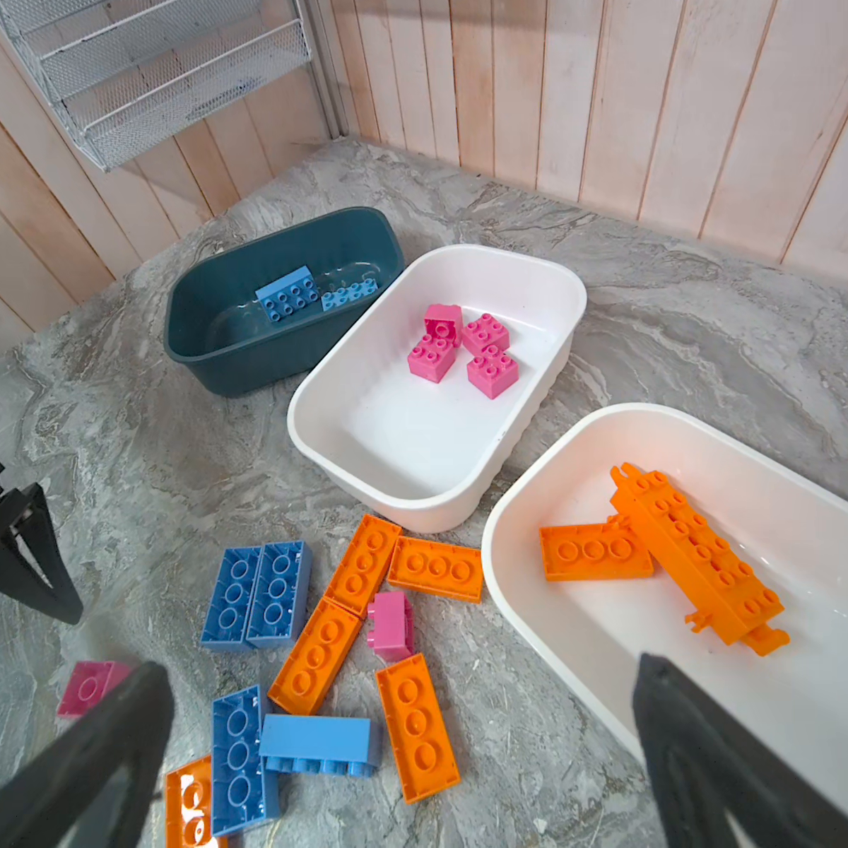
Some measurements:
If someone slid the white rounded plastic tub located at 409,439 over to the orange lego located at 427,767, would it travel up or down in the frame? Down.
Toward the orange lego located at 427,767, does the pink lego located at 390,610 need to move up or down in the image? Down.
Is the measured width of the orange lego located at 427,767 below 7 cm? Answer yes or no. Yes.
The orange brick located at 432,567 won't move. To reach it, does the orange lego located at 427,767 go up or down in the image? Up.
